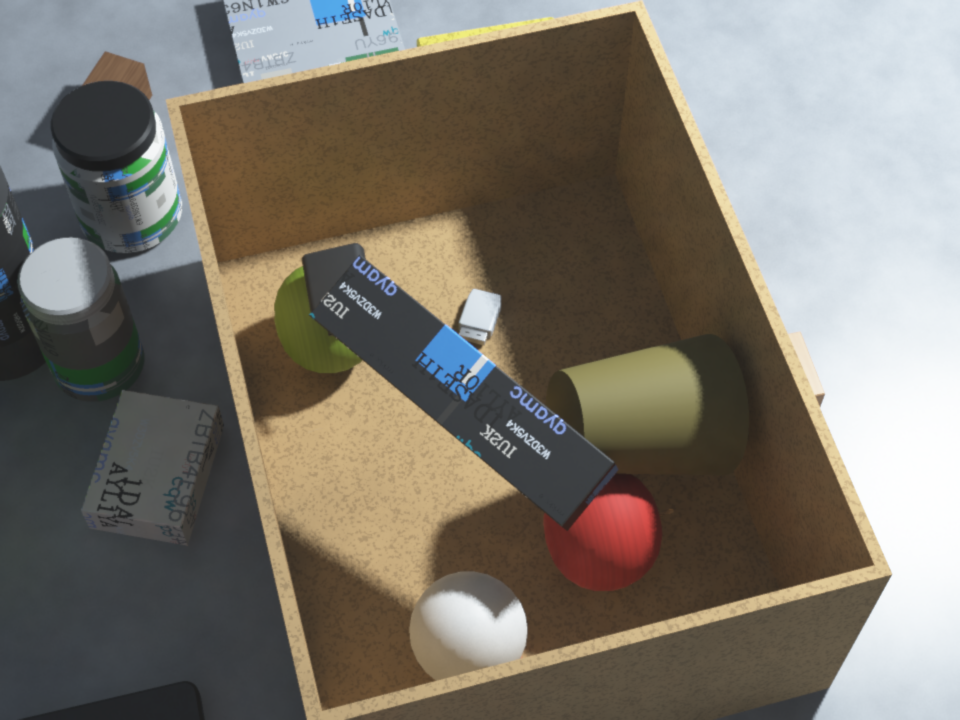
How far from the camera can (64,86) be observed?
3.929 feet

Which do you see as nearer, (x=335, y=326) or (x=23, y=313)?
(x=335, y=326)

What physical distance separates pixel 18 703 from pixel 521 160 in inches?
18.78

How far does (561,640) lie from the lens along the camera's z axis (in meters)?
0.976

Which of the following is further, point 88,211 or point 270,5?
point 270,5

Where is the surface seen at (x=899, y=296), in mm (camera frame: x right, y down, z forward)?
(285, -43, 1105)

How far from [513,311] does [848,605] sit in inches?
13.52

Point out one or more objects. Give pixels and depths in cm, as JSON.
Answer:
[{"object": "plug", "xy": [479, 316], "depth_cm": 108.0}, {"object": "jar", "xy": [81, 319], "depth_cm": 97.8}]

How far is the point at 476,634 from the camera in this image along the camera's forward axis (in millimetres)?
894

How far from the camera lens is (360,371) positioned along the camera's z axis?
42.16 inches

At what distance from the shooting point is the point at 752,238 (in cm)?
112.9

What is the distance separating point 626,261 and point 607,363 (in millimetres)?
189

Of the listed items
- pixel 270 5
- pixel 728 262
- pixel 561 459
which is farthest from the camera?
pixel 270 5

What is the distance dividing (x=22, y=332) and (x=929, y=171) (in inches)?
24.98

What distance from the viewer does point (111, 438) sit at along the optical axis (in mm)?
1017

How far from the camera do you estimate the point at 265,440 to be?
104.5 centimetres

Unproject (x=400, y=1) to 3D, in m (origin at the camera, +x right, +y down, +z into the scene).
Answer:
(-0.061, -0.273, 1.241)

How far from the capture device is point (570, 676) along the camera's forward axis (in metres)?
0.817
